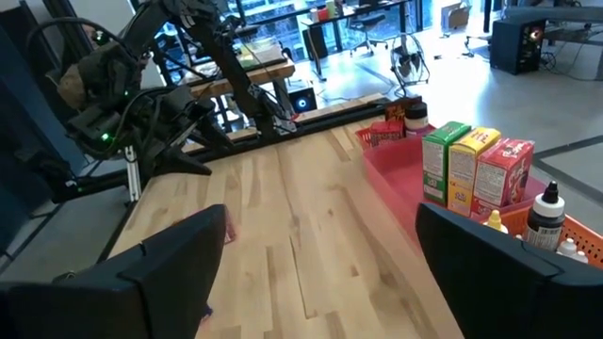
### What's the depth to the surface at [239, 88]?
77.2 cm

### How far away does the surface at [503, 34] sit from the point where this was shot?
303.1 cm

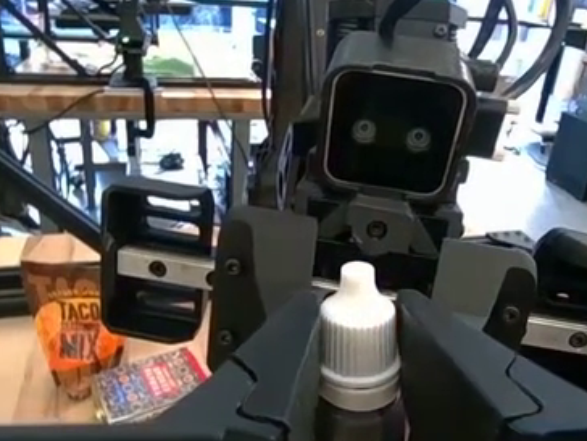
### What's the depth to the surface at [376, 407]?
9.1 cm

### How far away does the surface at [376, 154] sit from the point where this was shot?
17.4 cm

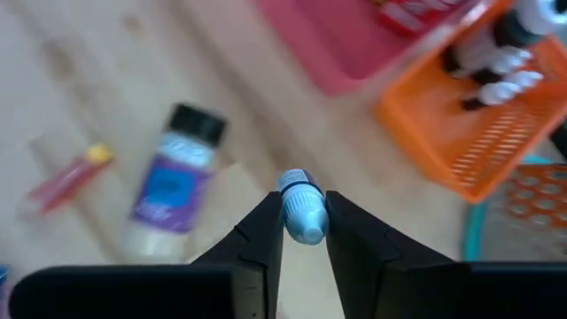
### What's the depth to the surface at [322, 195]?
10.5 cm

### How far away does the surface at [319, 174] sit from the point where this was shot?
26.3 cm

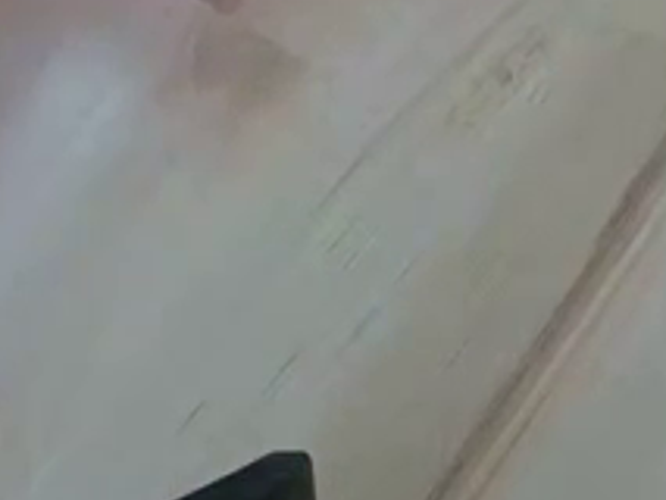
### What's the depth to the surface at [226, 301]?
23.3 cm

### How far away does the surface at [333, 182] sit from the point where this was shot?
23.3 cm

